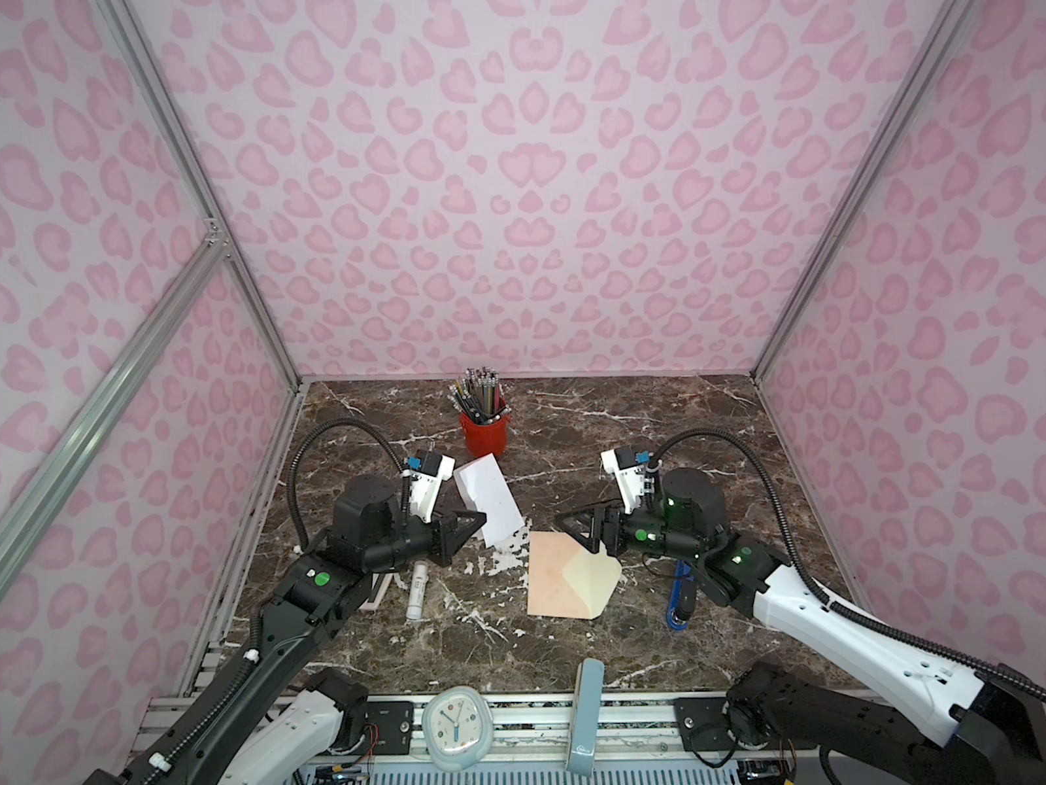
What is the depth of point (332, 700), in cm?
64.0
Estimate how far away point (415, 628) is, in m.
0.849
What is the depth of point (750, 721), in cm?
64.6
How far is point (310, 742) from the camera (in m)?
0.596
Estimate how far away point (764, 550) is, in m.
0.573
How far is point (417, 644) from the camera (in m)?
0.832
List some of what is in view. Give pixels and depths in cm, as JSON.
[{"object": "white alarm clock", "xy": [459, 723], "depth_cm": 72.8}, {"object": "aluminium frame rail", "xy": [530, 742], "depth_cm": 73.7}, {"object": "blue stapler", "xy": [672, 600], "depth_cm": 86.9}]
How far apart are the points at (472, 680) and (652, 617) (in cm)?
32.6
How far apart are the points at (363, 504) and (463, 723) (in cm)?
41.7
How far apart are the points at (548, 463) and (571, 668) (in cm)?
40.8
